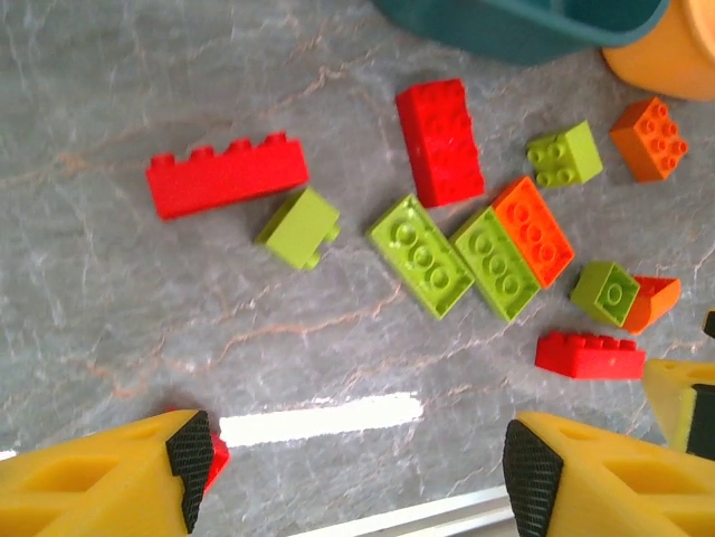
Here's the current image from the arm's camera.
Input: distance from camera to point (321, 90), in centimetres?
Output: The camera is 22.3 cm from point (321, 90).
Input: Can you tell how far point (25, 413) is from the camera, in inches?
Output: Approximately 7.1 in.
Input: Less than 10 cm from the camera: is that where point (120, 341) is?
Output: no
